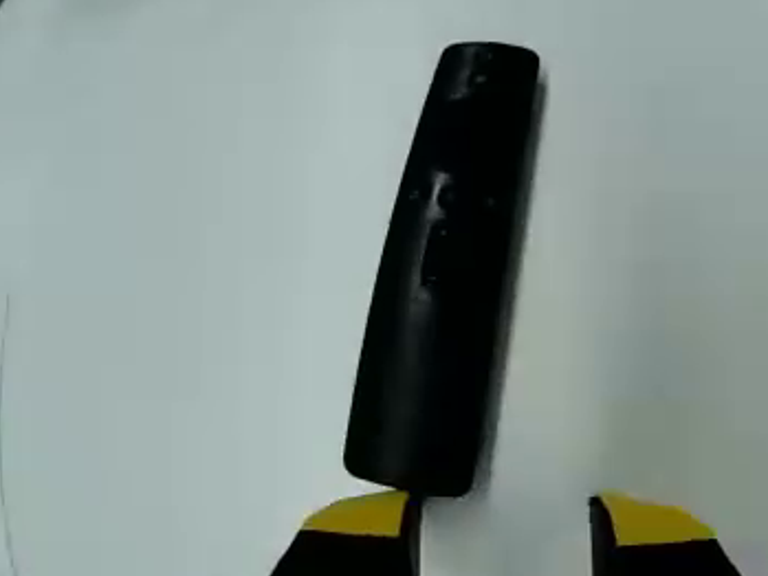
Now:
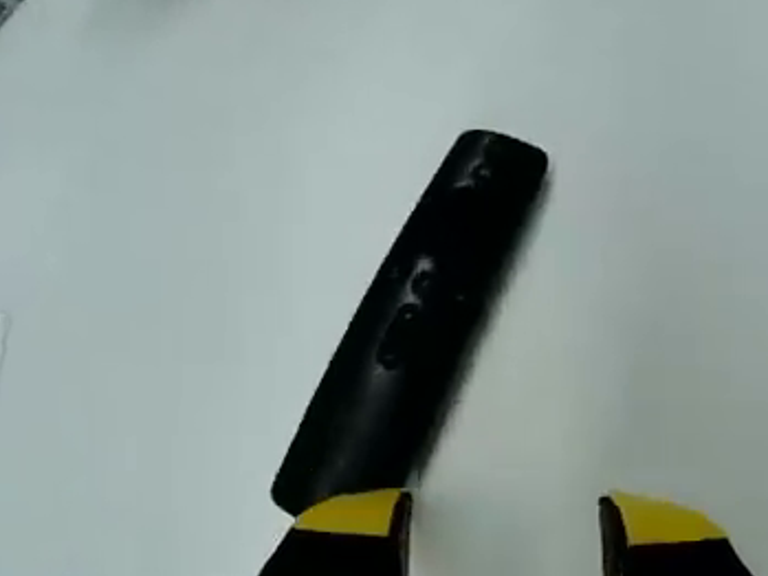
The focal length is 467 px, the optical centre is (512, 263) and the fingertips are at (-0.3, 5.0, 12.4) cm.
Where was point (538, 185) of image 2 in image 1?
[534, 88]
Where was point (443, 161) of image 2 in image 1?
[434, 77]
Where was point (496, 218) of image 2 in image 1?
[504, 119]
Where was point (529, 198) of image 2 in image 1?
[530, 100]
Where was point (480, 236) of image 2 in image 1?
[492, 139]
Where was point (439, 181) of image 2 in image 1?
[434, 96]
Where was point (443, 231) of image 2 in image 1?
[451, 144]
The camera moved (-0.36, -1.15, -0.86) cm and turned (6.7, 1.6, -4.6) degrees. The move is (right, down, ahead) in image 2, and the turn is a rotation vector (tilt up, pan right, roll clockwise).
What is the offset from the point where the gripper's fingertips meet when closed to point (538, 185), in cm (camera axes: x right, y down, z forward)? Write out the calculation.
In image 1: (534, 88)
Lens distortion: too large to triangulate
Depth ≈ 17.7 cm
Right of the camera = (x - centre x) · depth / focal length = (538 - 512) · 17.7 / 467 = 1.0 cm
Down from the camera = (y - centre y) · depth / focal length = (185 - 263) · 17.7 / 467 = -3.0 cm
From the fingertips = (right, down, depth) - fingertips = (1.0, -3.0, 17.7) - (-0.3, 5.0, 12.4) = (1.3, -8.0, 5.3) cm
Would the fingertips close on that exact spot? no
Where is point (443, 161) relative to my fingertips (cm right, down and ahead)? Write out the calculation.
In image 1: (434, 77)
Lens distortion: too large to triangulate
Depth ≈ 17.7 cm
Right of the camera ≈ -2.7 cm
Down from the camera ≈ -4.0 cm
From the fingertips = (right, down, depth) - fingertips = (-2.7, -4.0, 17.7) - (-0.3, 5.0, 12.4) = (-2.4, -9.0, 5.3) cm
Would the fingertips close on that exact spot? no
